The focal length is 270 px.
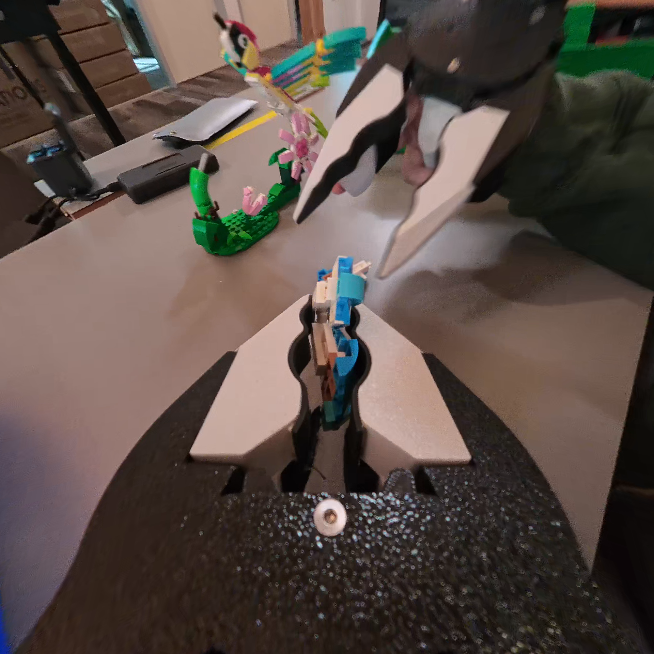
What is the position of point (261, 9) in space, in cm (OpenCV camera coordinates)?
(-84.2, -407.7, 352.5)

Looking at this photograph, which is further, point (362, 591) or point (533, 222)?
point (533, 222)

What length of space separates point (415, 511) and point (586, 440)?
18.5cm

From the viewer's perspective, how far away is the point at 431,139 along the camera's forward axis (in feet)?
0.599

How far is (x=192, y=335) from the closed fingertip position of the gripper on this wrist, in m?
0.147

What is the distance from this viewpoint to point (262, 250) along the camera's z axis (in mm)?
296

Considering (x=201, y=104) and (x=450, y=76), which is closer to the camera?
(x=450, y=76)

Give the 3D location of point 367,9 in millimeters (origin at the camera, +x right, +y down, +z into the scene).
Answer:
(469, -3657, 3159)

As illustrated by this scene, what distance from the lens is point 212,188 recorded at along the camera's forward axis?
381 millimetres

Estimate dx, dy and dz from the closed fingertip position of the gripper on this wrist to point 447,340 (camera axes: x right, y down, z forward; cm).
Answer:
(9.4, 2.6, 6.2)

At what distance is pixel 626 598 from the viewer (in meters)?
0.193

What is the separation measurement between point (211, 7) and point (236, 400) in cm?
494.4

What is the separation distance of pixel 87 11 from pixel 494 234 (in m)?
4.233

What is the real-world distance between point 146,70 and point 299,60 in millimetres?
4326

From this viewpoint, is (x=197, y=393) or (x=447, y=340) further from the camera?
(x=447, y=340)

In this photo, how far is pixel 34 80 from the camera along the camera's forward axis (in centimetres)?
249.5

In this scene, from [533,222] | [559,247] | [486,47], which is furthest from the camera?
[533,222]

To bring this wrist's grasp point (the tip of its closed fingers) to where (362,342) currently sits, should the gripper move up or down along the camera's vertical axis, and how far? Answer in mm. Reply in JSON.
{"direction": "down", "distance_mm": 21}

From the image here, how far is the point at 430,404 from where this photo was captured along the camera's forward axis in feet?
0.251

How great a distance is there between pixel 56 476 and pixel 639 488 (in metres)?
0.431

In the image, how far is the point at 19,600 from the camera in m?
0.147

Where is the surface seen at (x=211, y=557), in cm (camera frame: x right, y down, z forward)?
(-1.9, 3.8, 4.5)

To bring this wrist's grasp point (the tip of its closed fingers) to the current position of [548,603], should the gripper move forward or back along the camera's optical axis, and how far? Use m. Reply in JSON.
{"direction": "back", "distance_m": 0.112}

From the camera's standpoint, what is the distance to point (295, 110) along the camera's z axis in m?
0.289

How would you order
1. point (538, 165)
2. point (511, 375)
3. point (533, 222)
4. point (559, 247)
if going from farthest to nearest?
point (533, 222) > point (559, 247) > point (538, 165) > point (511, 375)

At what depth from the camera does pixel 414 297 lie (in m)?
0.240

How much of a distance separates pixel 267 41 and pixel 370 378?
5460 millimetres
